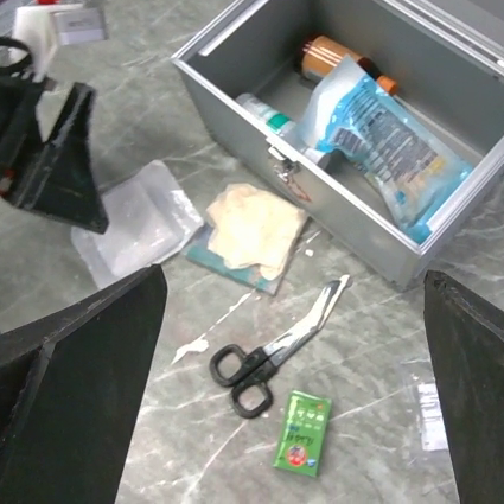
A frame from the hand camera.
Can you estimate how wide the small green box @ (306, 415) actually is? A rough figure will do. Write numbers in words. three centimetres
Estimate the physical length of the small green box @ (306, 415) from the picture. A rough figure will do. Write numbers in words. six centimetres
